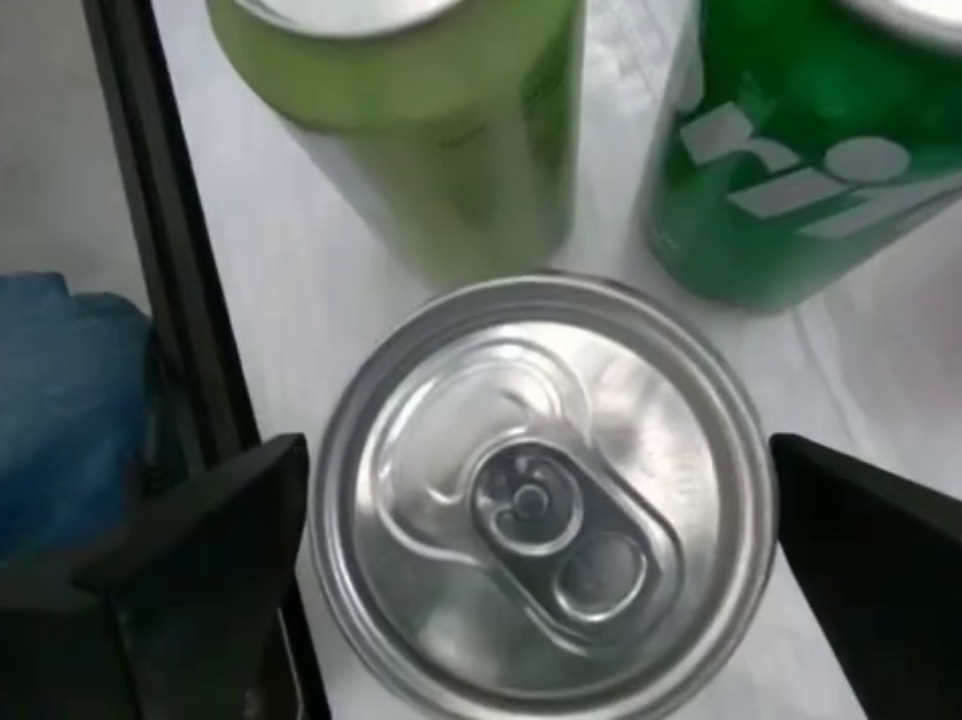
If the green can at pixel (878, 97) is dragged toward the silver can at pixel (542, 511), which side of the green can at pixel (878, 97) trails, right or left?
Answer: Right.
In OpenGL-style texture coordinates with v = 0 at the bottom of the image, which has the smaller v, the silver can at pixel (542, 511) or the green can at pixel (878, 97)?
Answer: The silver can.
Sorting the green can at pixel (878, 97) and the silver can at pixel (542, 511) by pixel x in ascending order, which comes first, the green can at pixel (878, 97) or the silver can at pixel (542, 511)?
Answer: The silver can.
